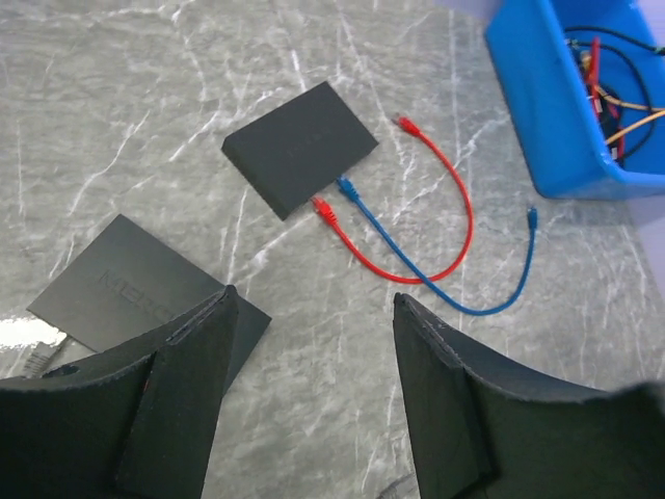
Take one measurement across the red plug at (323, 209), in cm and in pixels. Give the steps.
Physical span ~ 3.8 cm
Edge pixels: (313, 197), (336, 224)
Apparent span = sqrt((336 - 313)**2 + (224 - 197)**2) = 35 px
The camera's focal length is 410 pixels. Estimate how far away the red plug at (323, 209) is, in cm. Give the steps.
Distance from the camera = focal length * physical span / apparent span = 410 * 3.8 / 35 = 44.5 cm
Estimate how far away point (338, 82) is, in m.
0.528
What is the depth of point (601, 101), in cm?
71.3
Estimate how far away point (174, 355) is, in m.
0.091
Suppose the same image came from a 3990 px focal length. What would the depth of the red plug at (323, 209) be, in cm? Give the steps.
Distance from the camera = focal length * physical span / apparent span = 3990 * 3.8 / 35 = 433.2 cm
